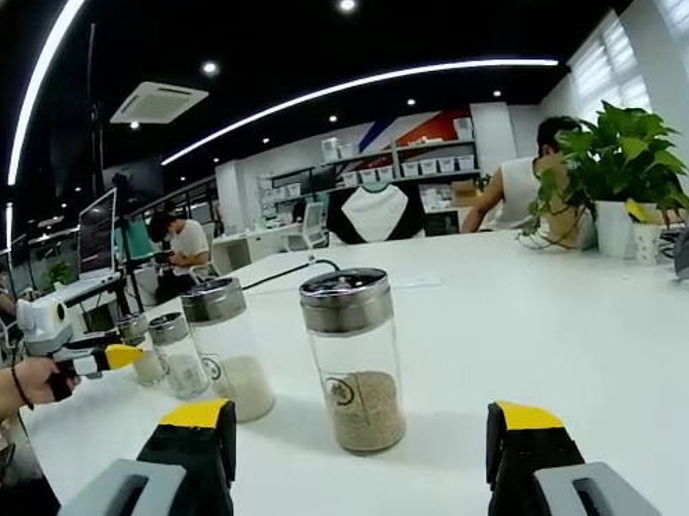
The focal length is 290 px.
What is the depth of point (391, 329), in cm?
17.1
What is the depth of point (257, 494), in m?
0.145
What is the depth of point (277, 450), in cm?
18.9
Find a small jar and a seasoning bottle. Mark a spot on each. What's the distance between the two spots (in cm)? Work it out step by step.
Small jar: pixel (346, 303), depth ≈ 15.5 cm
Seasoning bottle: pixel (149, 368), depth ≈ 28.2 cm
Gap in the image plane ≈ 27.3 cm
Depth gap = 28.2 - 15.5 = 12.7 cm
Straight-line distance = sqrt(gap in the image plane^2 + depth gap^2) = sqrt(27.3^2 + 12.7^2) = 30.1 cm
